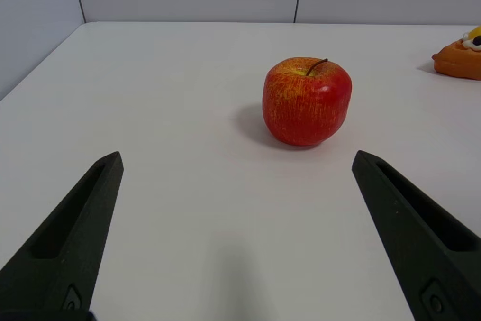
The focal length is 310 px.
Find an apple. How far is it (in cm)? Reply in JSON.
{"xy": [307, 82], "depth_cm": 25.0}
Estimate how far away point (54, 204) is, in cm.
23.8
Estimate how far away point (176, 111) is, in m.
0.34
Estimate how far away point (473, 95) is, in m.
0.37
